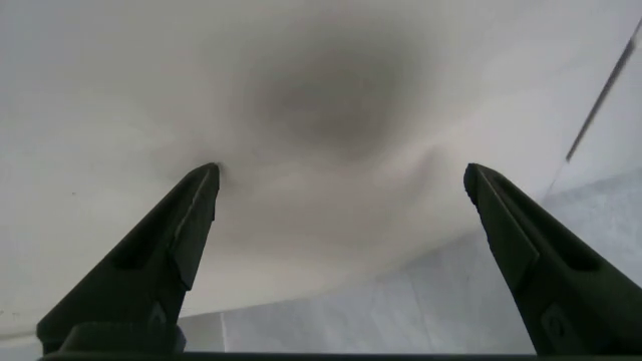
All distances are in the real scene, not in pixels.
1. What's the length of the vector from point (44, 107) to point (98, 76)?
approx. 2.5 centimeters
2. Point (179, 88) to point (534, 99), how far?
approx. 18.8 centimeters
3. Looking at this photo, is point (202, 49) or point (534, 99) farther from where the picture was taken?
point (534, 99)
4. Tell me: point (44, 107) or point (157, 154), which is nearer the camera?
point (44, 107)
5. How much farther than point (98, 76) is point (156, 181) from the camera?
approx. 5.7 centimeters
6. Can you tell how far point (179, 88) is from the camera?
approx. 12.3 centimeters
